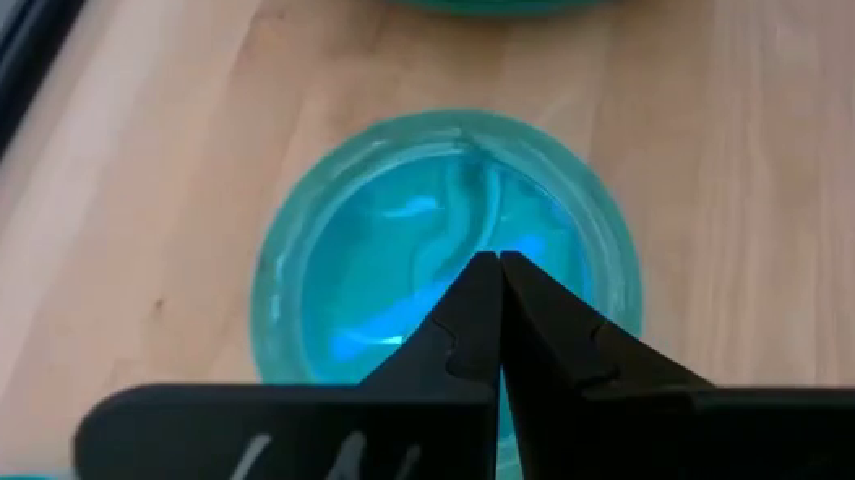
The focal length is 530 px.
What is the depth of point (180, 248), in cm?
23.7
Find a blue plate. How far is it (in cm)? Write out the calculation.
Location: (445, 247)
Endpoints: (256, 268), (618, 210)
Size in the image = sqrt((618 - 256)^2 + (268 - 210)^2) = 367 px
Physical size ≈ 15.4 cm
Distance from the camera = focal length * physical size / size in the image = 530 * 15.4 / 367 = 22.2 cm
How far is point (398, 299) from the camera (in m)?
0.214
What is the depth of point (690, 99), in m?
0.229
